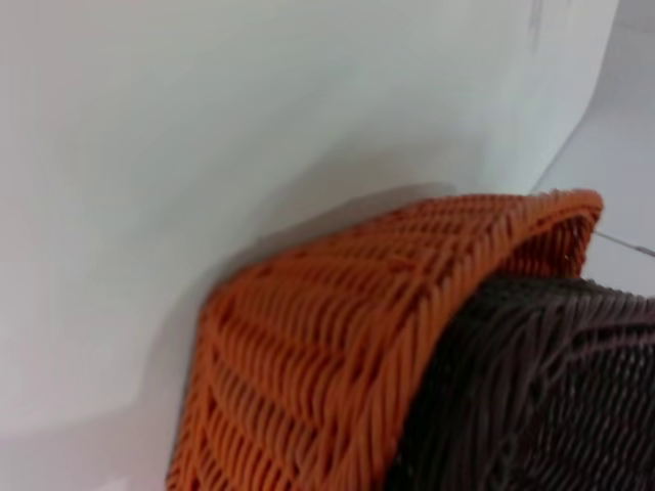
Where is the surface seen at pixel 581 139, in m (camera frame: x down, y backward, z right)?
(-0.128, -0.744, 0.294)

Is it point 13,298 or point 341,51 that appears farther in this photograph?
point 341,51

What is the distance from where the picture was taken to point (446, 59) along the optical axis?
0.317 meters

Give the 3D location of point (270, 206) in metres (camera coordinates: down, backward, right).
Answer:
(-0.016, -0.246, -0.025)

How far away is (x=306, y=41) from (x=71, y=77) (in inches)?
3.68

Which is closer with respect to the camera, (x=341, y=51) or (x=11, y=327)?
(x=11, y=327)

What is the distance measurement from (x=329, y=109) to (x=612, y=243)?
0.585 m

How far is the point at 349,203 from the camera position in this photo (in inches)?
11.80

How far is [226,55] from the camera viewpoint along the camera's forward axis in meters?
0.190

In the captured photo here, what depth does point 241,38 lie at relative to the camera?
0.631ft

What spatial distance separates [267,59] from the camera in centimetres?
20.7

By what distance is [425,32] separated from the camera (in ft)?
0.941

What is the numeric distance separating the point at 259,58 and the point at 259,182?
48 millimetres

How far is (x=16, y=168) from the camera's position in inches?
5.71

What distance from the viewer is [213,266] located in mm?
229

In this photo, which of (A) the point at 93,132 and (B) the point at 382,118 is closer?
(A) the point at 93,132
